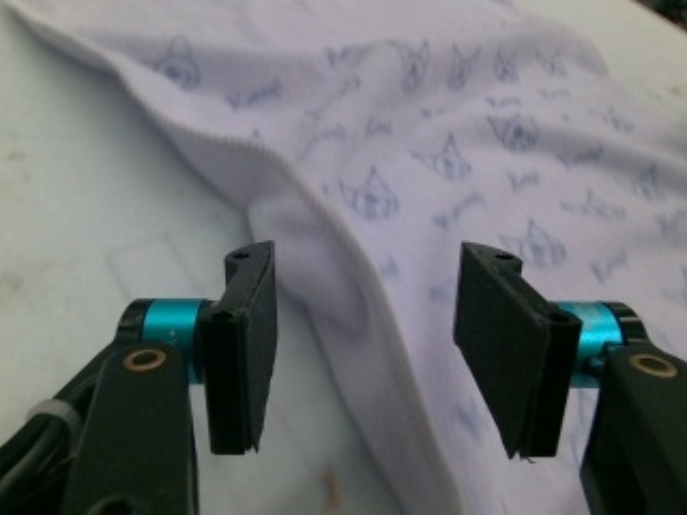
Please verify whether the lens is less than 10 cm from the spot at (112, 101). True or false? false
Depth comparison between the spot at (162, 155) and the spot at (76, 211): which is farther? The spot at (162, 155), it's more distant.
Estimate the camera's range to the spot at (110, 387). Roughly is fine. 6 cm or so.
